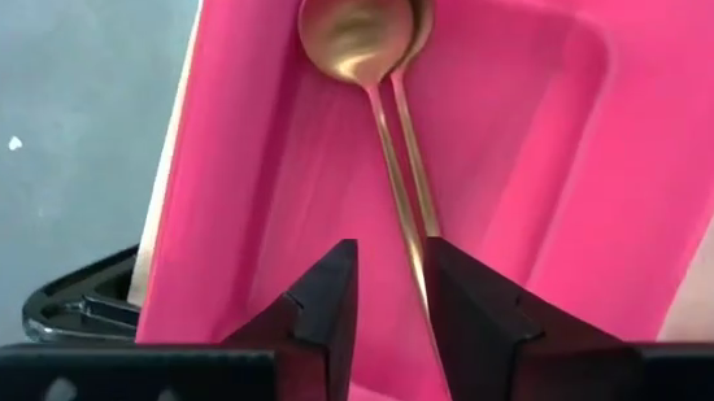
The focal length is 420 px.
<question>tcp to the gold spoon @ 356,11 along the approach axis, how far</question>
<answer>58 mm</answer>
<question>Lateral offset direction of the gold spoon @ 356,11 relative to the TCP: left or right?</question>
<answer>left</answer>
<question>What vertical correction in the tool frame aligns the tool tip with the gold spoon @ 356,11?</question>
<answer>up 62 mm</answer>
